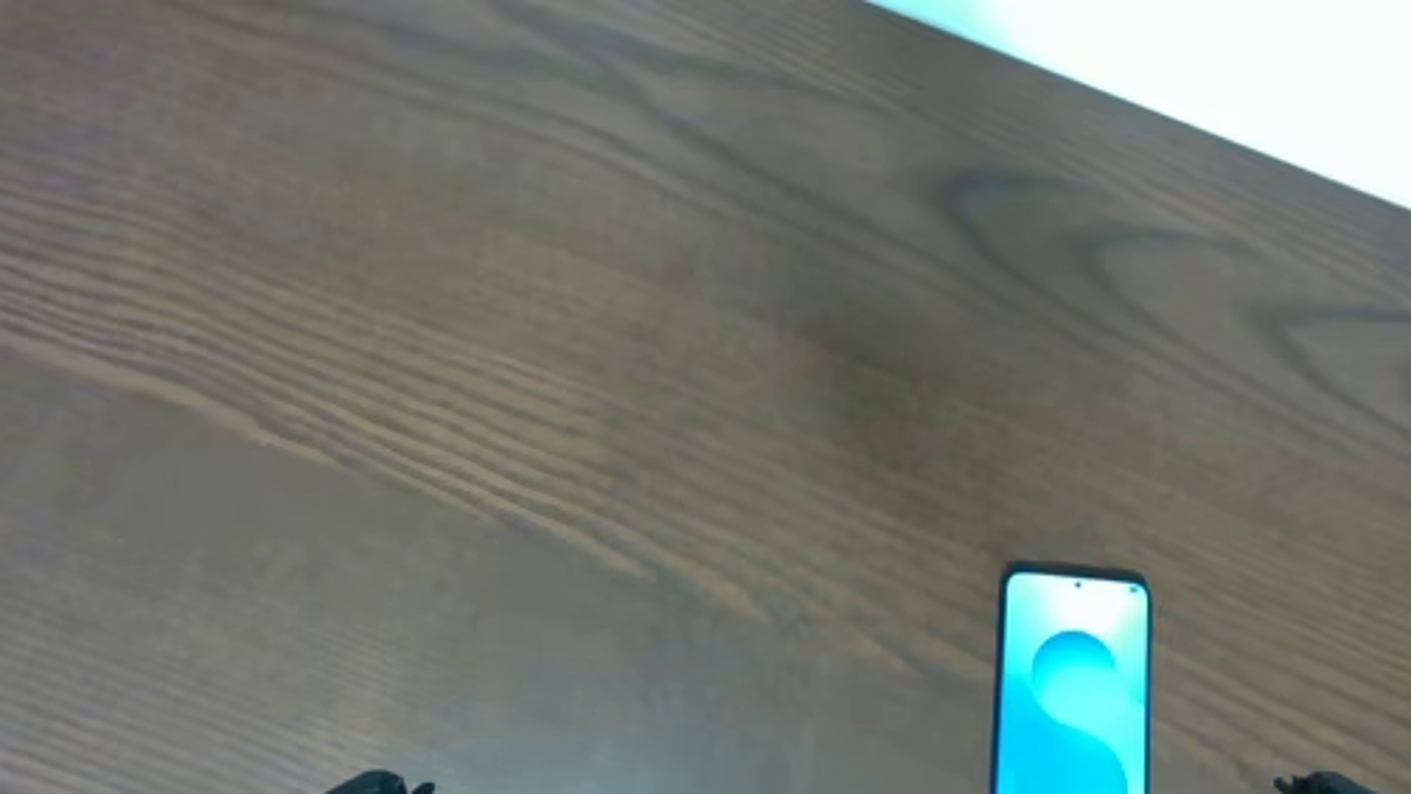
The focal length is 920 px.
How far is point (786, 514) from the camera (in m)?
0.451
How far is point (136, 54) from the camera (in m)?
0.469
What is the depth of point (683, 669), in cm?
42.9
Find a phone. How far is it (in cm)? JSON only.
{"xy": [1075, 613], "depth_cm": 44.7}
